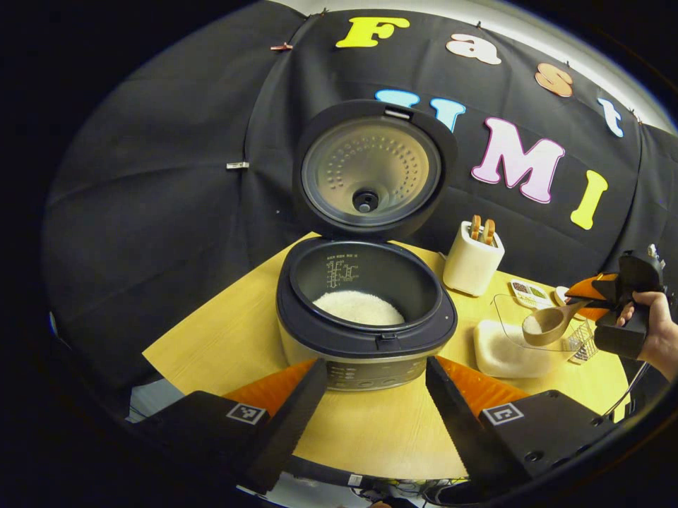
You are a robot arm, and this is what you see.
Given the pot at pixel (358, 307) and the rice cooker at pixel (363, 339), the farther one from the lens is the pot.
Point (332, 407) lies at roughly 24.7cm from the camera.
As the crow flies, point (409, 205) to point (527, 358) is 40.8cm.
Seen from the camera, point (547, 226) lies at a depth of 60.3cm.
The photo places point (527, 358) at a depth of 27.1cm.
The vector from the pot at pixel (358, 307) to the rice cooker at pixel (363, 339) has a length of 17.4cm.
Point (539, 268) is at a depth of 67.7cm.
Point (198, 253) is at a depth of 77.1cm.
